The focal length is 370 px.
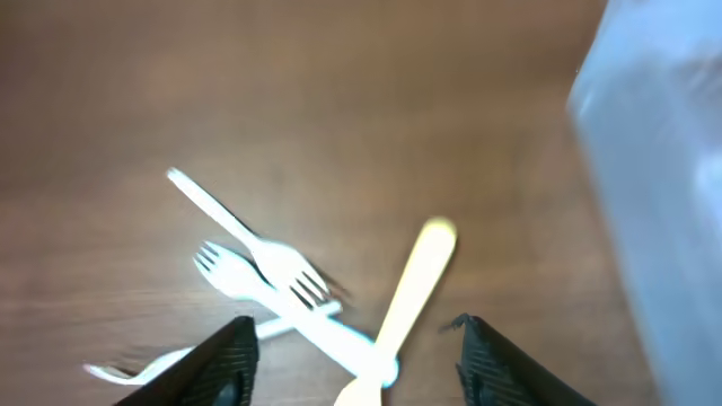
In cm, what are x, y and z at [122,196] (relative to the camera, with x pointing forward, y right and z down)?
(29.9, -19.7, -0.6)

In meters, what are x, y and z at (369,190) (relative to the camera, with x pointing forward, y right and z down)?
(0.260, 0.005, -0.010)

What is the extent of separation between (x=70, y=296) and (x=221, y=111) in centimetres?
18.4

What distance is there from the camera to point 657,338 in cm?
19.8

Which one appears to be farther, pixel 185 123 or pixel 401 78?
pixel 185 123

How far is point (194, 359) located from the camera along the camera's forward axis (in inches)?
2.74

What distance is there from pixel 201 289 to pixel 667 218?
0.304 metres

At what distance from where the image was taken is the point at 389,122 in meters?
0.277

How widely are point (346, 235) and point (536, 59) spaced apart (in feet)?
0.633

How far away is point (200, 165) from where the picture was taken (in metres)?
0.295

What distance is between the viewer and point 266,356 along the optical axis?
0.766 feet

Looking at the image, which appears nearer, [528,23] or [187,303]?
[187,303]

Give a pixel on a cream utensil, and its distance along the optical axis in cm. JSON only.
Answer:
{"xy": [412, 282], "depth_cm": 23.2}

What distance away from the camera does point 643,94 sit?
0.809 ft

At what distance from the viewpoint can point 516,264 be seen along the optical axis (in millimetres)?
225

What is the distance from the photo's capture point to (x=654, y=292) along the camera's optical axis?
0.206 meters

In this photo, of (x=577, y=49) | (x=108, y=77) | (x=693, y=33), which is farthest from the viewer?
(x=108, y=77)

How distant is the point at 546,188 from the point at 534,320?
0.277 feet
